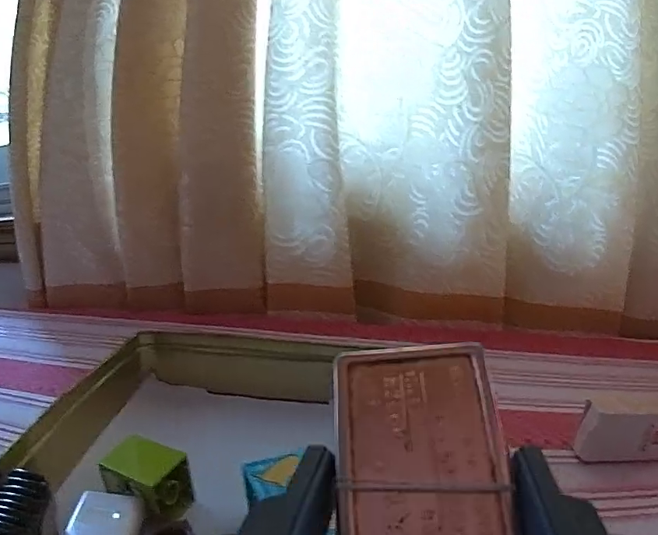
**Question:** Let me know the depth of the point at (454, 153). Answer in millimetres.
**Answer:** 439 millimetres.

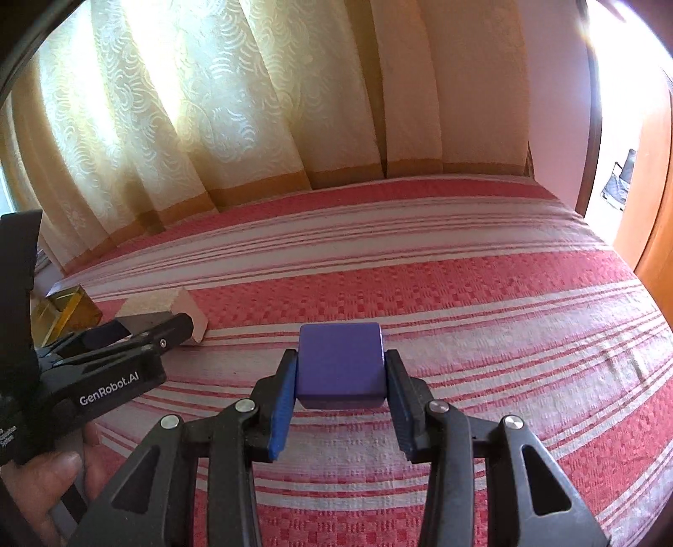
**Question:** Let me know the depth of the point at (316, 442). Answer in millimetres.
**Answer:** 121 millimetres.

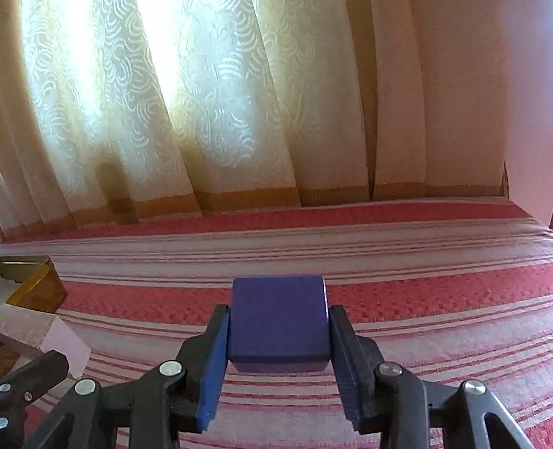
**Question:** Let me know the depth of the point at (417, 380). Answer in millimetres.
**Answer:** 67 millimetres.

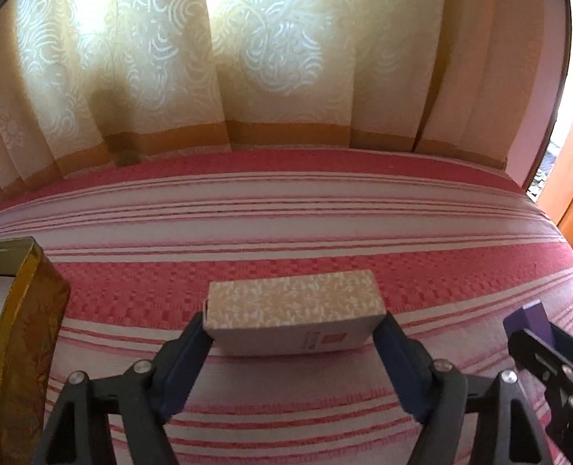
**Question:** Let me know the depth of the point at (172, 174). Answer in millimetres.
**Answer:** 256 millimetres.

